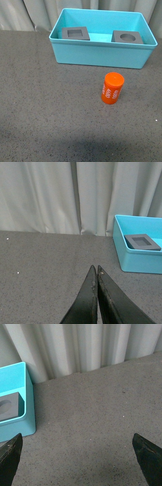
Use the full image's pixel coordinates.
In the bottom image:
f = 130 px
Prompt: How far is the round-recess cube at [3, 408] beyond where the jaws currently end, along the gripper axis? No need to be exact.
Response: 25 cm.

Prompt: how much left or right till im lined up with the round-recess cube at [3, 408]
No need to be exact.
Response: Left: 18 cm.

